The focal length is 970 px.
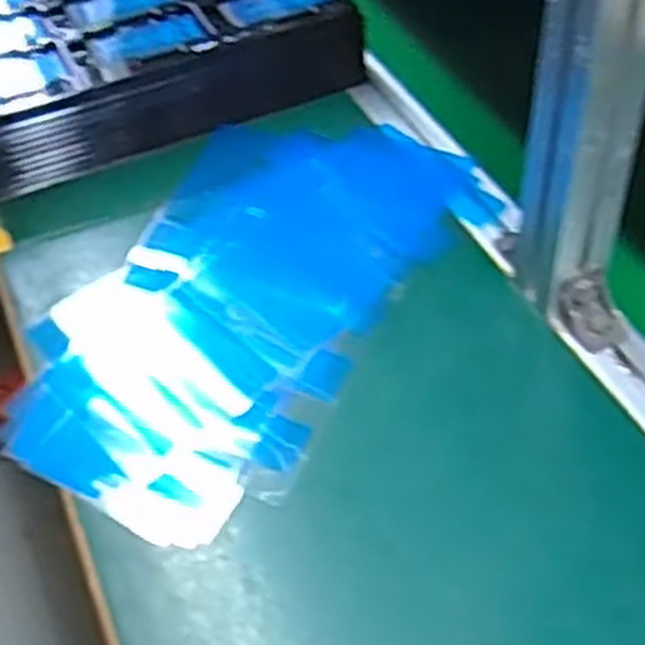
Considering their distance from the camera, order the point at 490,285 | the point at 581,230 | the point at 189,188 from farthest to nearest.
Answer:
the point at 189,188
the point at 490,285
the point at 581,230

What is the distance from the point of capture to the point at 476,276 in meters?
0.62

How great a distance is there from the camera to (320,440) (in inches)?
21.65

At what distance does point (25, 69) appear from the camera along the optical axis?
2.304ft

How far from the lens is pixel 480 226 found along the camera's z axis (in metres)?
0.65

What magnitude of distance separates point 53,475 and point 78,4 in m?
0.42

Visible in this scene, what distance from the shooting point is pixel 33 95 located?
27.13 inches

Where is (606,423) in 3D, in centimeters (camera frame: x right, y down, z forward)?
(15.9, 5.6, 55.0)

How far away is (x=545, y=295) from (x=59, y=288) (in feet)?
1.01

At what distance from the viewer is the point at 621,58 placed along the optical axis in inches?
18.78

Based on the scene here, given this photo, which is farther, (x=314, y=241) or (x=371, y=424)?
(x=314, y=241)

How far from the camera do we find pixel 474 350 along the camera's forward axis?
583 mm

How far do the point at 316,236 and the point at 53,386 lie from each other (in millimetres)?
203

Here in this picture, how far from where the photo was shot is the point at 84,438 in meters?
0.55

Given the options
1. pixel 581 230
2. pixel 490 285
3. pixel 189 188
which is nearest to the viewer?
pixel 581 230

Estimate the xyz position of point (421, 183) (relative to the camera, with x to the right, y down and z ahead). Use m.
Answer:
(0.071, -0.100, 0.693)

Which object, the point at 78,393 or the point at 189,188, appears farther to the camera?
the point at 189,188

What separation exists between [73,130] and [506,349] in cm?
35.1

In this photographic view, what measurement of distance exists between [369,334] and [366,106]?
9.60 inches

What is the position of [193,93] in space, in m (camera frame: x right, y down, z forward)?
(-0.098, -0.173, 0.718)

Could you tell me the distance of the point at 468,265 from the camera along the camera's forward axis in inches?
24.55

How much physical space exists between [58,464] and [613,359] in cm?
32.5

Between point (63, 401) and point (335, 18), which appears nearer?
point (63, 401)
